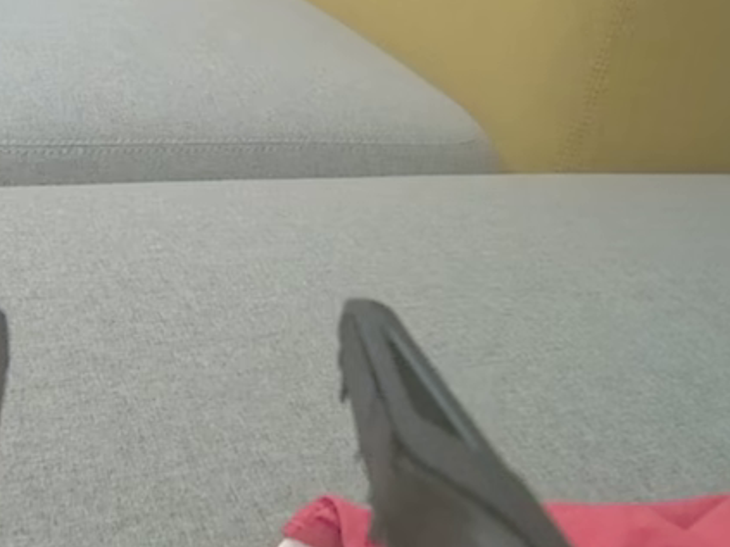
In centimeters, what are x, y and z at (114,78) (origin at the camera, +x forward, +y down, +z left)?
(68.6, -16.5, 21.0)

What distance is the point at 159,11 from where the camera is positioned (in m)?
0.861

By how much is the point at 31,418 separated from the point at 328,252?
0.620 feet

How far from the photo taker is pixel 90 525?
259mm

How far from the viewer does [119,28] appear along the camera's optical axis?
0.779 metres

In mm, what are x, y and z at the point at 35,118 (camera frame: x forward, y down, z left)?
(621, -121, 255)

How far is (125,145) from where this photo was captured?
64.2 cm

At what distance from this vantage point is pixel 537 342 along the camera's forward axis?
401 mm

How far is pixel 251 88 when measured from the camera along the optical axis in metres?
0.731

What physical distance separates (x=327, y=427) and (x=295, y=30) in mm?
688

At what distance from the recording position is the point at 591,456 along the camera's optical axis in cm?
34.4

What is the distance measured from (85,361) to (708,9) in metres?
0.651

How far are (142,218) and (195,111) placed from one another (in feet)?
0.880

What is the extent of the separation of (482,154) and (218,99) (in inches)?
10.44

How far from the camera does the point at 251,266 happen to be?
16.11 inches

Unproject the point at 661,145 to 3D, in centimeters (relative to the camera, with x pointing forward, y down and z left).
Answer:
(84.1, -11.9, -26.2)

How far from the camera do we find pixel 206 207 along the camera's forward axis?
0.466m

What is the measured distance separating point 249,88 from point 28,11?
0.265 metres
